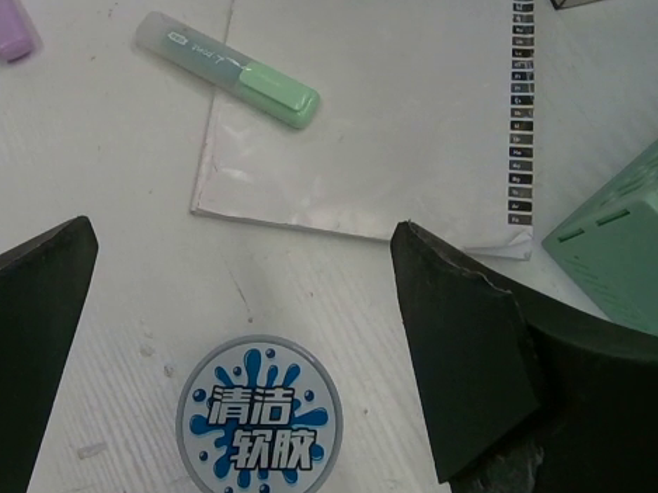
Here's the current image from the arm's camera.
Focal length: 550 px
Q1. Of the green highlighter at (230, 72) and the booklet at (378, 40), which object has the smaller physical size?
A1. green highlighter

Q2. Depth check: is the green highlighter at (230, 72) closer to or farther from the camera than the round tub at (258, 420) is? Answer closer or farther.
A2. farther

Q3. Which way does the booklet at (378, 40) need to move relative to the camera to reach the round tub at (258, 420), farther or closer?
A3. closer

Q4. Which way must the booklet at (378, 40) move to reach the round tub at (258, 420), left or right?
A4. left

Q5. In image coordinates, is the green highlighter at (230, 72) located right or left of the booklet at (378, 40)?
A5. left

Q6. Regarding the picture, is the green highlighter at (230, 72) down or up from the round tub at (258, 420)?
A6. up

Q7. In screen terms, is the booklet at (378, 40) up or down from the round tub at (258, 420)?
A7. up

